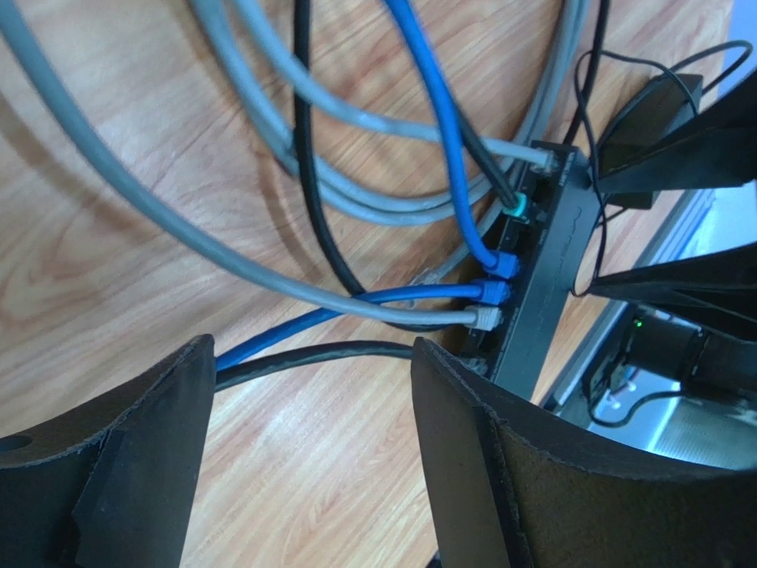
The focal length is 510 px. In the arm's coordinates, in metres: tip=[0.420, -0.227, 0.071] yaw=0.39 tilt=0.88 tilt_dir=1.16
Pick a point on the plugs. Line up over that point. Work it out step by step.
Plugs: pixel (492, 293)
Where the gripper would land: (211, 303)
Gap right in the image ≈ 0.148 m
Gap up in the image ≈ -0.019 m
Image right, in the arm's axes = (cos(yaw), sin(yaw)) = (cos(0.39), sin(0.39)) = (0.925, 0.380)
Image up, in the arm's axes = (-sin(yaw), cos(yaw)) = (-0.380, 0.925)
Move = gap right × image right + gap up × image up = 0.148 × (0.925, 0.380) + (-0.019) × (-0.380, 0.925) = (0.144, 0.039) m
New position = tip + move = (0.420, -0.227) + (0.144, 0.039) = (0.564, -0.188) m
Distance to move = √(0.144² + 0.039²) = 0.149 m
Lined up before moving (within 0.02 m)? 0.149 ≥ 0.02, so no
